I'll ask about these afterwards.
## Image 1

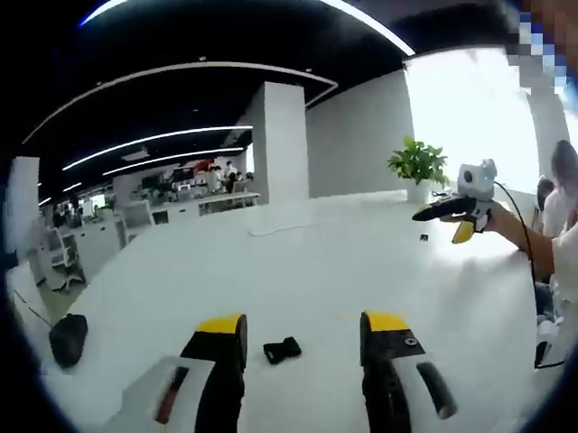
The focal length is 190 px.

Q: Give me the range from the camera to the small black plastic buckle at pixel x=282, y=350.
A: 12.8 centimetres
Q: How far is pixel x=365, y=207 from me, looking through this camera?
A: 74.7 centimetres
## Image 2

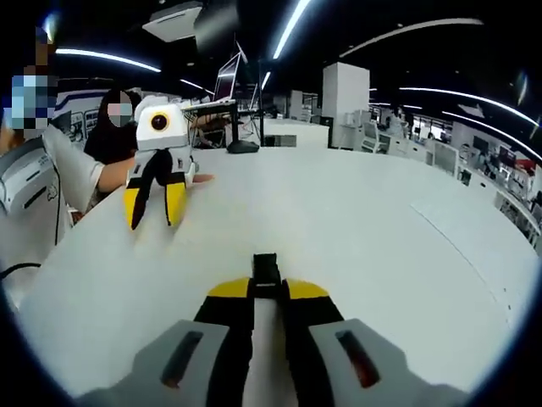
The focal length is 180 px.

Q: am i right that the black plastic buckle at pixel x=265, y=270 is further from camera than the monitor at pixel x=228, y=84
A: no
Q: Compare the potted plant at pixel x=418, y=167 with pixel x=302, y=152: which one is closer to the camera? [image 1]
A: the potted plant at pixel x=418, y=167
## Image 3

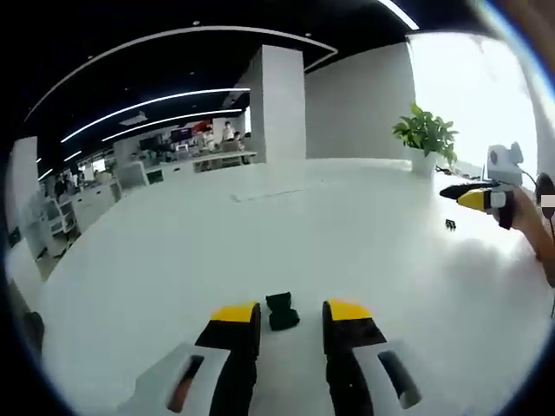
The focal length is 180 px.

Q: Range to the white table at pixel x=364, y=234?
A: 21.7 centimetres
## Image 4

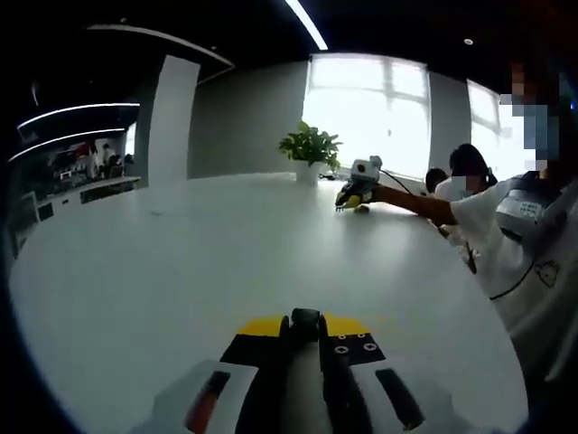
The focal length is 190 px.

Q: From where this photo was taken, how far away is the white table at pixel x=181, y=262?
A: 17.7 centimetres
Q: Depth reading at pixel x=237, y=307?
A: 13.3 centimetres
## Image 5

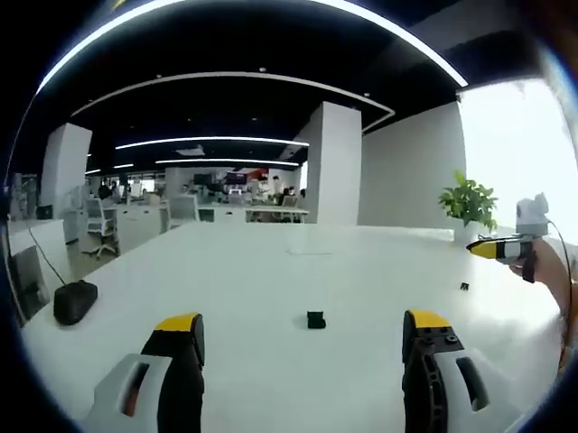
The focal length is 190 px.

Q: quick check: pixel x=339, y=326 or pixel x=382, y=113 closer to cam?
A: pixel x=339, y=326
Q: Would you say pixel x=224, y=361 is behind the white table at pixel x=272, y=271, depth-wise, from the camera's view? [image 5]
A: no
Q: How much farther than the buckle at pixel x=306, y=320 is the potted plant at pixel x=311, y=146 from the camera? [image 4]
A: 88.6 centimetres
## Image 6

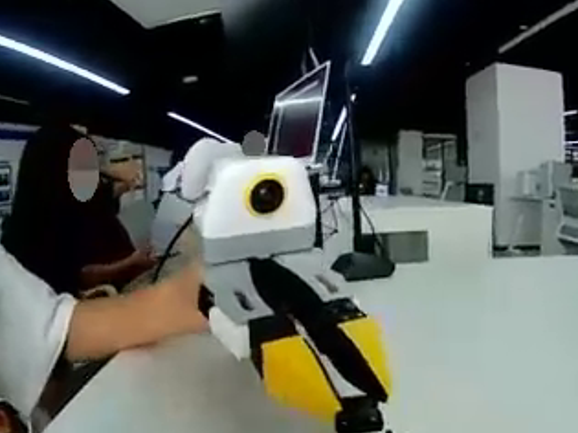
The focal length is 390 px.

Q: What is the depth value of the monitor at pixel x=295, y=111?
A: 99.4 centimetres
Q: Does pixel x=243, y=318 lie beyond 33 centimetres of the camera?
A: no
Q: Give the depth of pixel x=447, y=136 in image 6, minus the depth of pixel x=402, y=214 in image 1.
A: 488.5 centimetres
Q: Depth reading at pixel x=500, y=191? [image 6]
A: 430.2 centimetres
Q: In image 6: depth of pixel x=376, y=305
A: 44.0 centimetres
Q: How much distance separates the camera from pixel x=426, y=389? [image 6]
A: 23.8 centimetres
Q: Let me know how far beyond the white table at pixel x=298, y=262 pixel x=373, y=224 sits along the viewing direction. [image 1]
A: 18.9 centimetres
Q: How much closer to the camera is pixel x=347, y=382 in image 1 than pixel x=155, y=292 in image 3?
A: 2.8 centimetres
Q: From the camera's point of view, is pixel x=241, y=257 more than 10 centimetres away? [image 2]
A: yes
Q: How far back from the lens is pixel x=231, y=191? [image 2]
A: 28.8 centimetres
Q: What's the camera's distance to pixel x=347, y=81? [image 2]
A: 361.6 centimetres
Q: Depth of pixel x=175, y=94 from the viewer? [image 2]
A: 457.2 centimetres
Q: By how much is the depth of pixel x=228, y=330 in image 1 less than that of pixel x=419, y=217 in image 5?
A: 226.2 centimetres
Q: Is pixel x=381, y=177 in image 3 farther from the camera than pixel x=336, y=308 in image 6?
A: yes
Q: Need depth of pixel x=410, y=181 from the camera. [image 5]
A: 248.0 centimetres
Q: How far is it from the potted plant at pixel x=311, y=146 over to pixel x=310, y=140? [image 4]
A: 4.1 centimetres
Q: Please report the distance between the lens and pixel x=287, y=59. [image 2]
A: 393.0 centimetres
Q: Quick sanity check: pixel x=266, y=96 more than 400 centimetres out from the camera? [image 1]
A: no
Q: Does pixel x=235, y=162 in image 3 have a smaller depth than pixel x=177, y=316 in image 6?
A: no
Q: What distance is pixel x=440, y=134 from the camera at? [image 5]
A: 185.7 centimetres
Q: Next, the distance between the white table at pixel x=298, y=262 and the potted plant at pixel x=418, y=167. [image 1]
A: 87.8 centimetres
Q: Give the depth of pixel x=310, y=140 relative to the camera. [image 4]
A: 99.3 centimetres
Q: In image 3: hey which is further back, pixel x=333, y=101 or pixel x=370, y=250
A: pixel x=333, y=101
